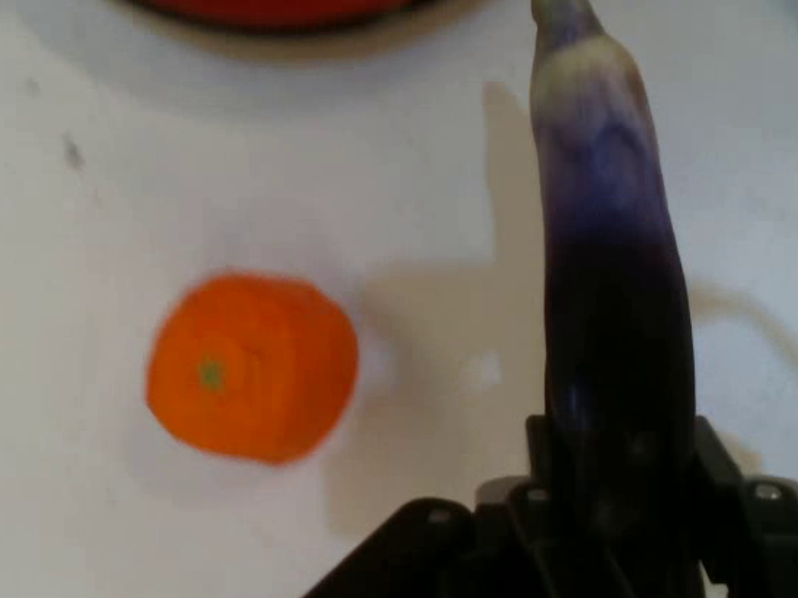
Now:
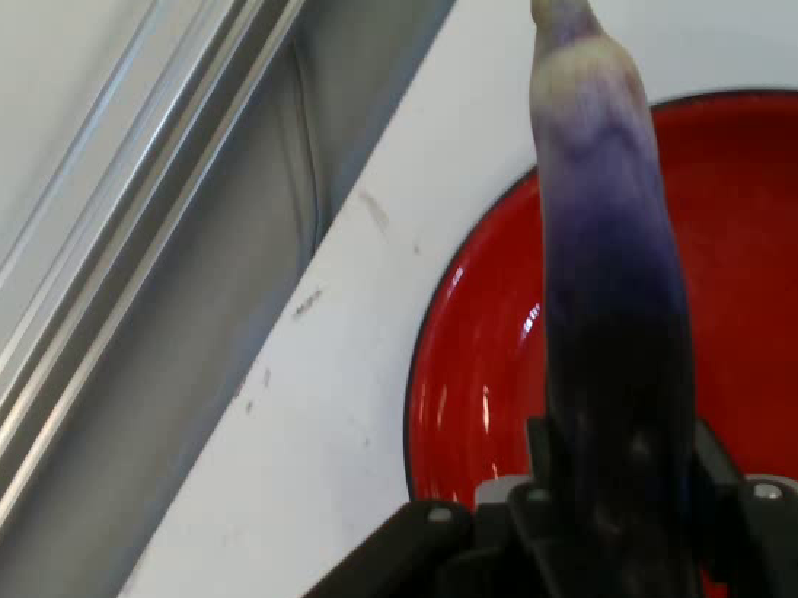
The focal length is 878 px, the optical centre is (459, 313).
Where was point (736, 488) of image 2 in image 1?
on the gripper
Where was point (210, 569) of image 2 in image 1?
out of view
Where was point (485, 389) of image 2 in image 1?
out of view
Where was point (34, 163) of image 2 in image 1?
out of view
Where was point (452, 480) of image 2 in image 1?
out of view
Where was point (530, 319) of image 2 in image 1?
out of view
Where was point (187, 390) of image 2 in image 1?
out of view
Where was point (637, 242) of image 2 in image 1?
moved
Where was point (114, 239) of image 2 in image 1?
out of view
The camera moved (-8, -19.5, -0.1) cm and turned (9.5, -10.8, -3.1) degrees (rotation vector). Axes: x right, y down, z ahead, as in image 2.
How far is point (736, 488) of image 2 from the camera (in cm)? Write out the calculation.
In image 1: it moves with the camera, so can't triangulate
Depth ≈ 14.1 cm
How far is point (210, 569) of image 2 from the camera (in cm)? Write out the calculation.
In image 1: out of view, so can't triangulate
Depth ≈ 40.8 cm
